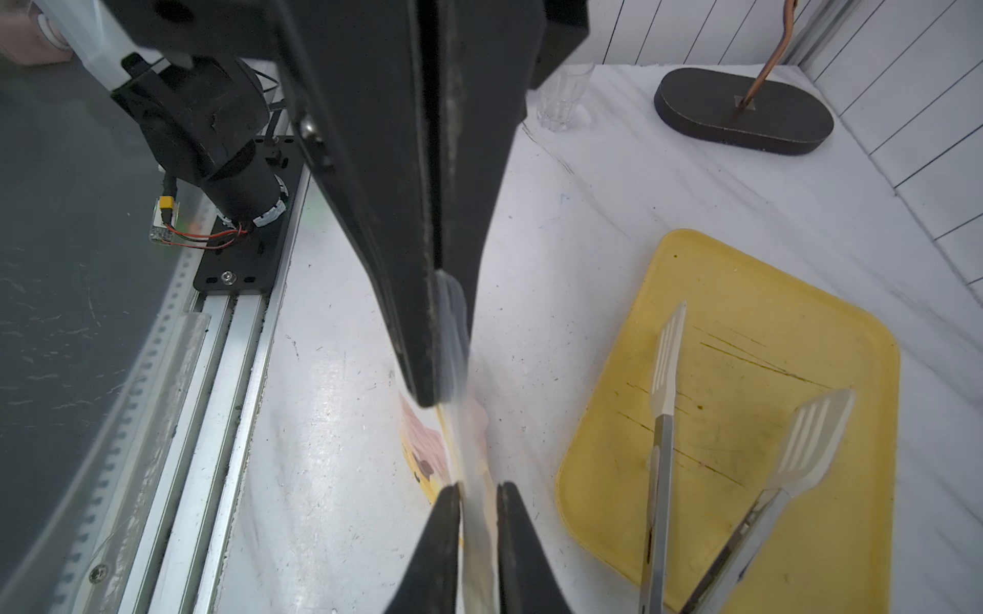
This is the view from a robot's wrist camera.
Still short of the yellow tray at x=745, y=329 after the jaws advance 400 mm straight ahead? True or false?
False
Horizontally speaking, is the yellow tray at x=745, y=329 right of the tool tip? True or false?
True
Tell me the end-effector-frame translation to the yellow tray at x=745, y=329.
Right: 251 mm, down: 74 mm, forward: 221 mm
